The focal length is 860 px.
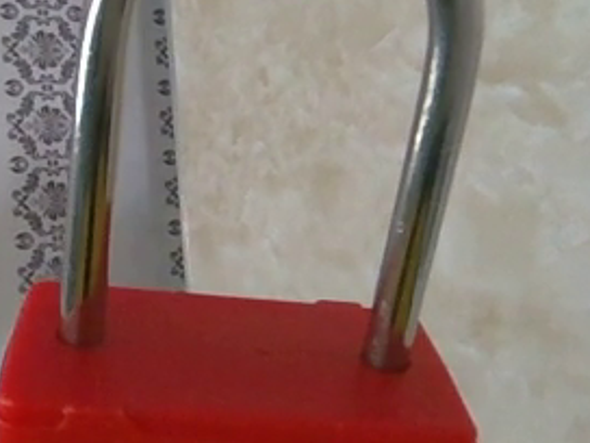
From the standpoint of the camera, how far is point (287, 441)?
0.07 m

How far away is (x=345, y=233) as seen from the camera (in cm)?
49.1

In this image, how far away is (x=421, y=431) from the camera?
0.228 feet

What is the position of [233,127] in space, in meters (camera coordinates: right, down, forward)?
(-0.042, -0.063, 0.573)

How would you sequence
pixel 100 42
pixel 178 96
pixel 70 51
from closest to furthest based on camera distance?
pixel 100 42, pixel 178 96, pixel 70 51

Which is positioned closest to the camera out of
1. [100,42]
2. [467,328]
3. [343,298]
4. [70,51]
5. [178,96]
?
[100,42]

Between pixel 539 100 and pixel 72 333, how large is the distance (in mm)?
342

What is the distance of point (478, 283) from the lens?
41.9 cm

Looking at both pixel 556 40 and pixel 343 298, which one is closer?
pixel 556 40

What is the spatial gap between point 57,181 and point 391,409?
621mm

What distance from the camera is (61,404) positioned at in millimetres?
64

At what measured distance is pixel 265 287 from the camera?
0.56 m

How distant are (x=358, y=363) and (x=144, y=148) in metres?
0.64

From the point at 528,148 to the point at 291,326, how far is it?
32.9cm

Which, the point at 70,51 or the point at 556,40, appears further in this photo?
the point at 70,51

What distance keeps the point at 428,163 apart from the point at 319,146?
1.410 ft

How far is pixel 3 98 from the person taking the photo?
0.63 meters

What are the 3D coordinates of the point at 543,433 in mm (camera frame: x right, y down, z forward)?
(106, 92, 398)

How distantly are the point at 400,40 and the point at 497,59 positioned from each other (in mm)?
62

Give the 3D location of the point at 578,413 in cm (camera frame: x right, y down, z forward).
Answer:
(11.6, 8.0, 38.3)

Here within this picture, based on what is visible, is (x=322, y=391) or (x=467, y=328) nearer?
(x=322, y=391)

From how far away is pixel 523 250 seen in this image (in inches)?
15.66

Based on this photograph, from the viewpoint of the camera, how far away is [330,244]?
50.2 centimetres
